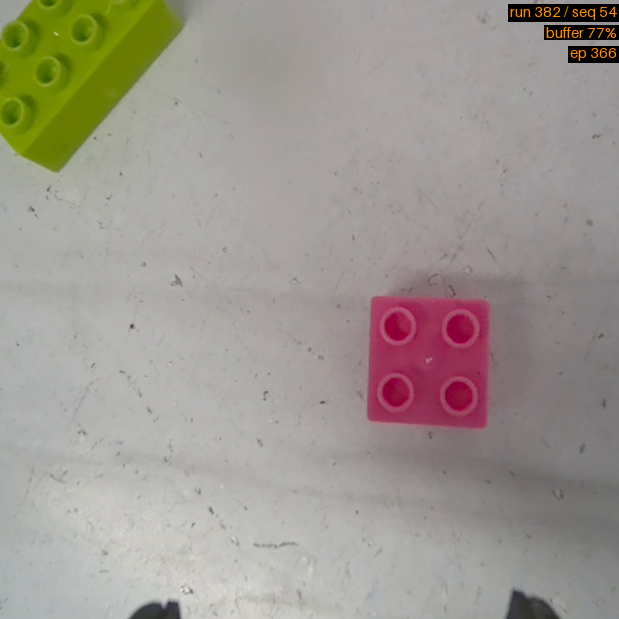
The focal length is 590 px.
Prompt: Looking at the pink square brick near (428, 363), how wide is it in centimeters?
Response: I'd say 3.2 cm.

